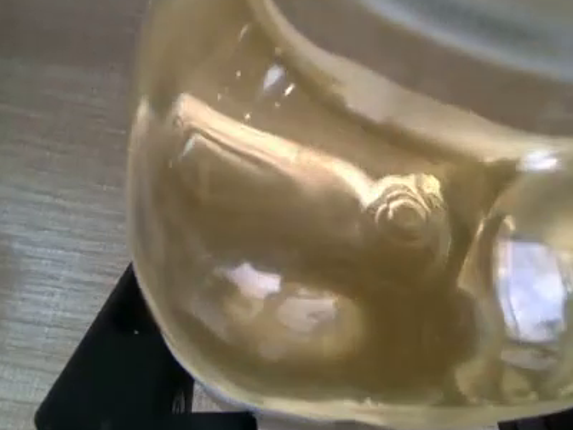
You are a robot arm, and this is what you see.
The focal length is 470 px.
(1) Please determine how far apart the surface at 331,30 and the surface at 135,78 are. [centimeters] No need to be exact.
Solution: About 9 cm
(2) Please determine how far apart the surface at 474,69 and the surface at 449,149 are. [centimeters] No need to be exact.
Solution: About 5 cm
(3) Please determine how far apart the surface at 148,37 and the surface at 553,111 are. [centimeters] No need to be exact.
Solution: About 18 cm
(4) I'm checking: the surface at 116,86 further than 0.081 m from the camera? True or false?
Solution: True
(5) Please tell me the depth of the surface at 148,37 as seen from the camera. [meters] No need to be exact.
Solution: About 0.20 m
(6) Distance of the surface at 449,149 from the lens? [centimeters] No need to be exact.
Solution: About 19 cm
